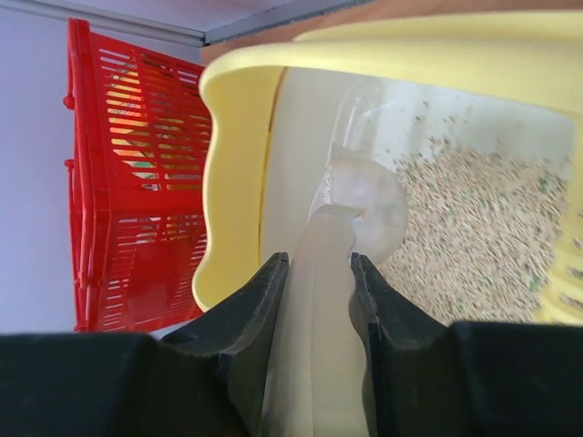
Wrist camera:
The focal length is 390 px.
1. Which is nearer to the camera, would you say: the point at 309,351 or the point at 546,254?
The point at 309,351 is nearer the lens.
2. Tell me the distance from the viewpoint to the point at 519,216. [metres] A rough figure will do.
About 0.25 meters from the camera.
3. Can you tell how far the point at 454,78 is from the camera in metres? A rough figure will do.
Roughly 0.16 meters.
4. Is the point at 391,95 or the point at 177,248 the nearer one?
The point at 391,95 is nearer.
